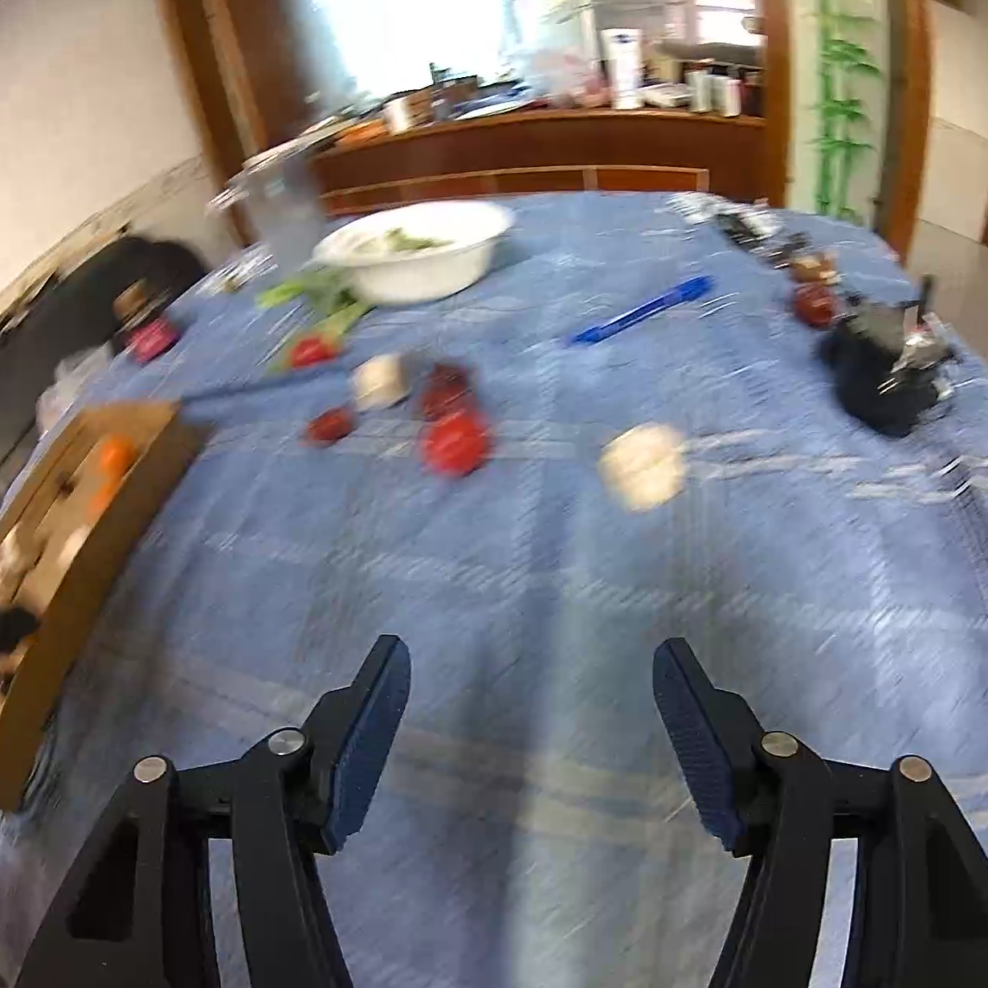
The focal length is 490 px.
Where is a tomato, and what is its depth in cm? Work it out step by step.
Position in the image: (454, 449)
Opposite edges: (426, 461), (486, 427)
Span in pixels = √((486 − 426)² + (461 − 427)²) = 69 px
True span ≈ 3.2 cm
Distance = focal length × true span / span in pixels = 490 × 3.2 / 69 = 22.7 cm
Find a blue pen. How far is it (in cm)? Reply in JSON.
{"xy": [699, 285], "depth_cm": 31.8}
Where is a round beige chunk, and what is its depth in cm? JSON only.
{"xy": [641, 467], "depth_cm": 19.7}
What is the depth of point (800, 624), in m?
0.16
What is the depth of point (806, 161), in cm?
65.0
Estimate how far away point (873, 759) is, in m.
0.12
